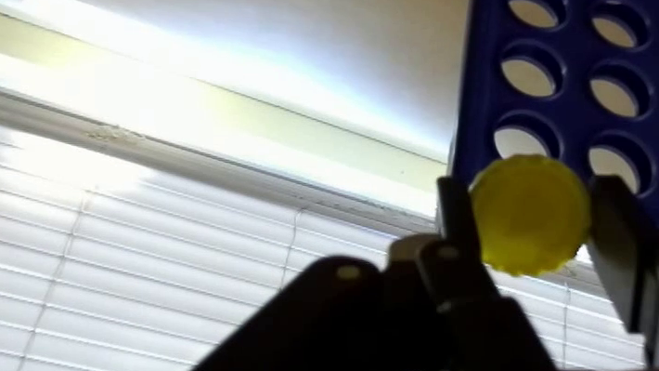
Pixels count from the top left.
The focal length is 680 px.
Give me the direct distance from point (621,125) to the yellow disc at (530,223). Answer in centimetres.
10.1 centimetres

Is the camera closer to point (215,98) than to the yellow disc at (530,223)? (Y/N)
N

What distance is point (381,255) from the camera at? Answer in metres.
0.716 metres

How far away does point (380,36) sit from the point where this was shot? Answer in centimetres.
57.1 centimetres

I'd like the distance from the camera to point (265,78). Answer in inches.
27.0 inches

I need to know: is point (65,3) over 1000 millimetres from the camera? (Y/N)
N

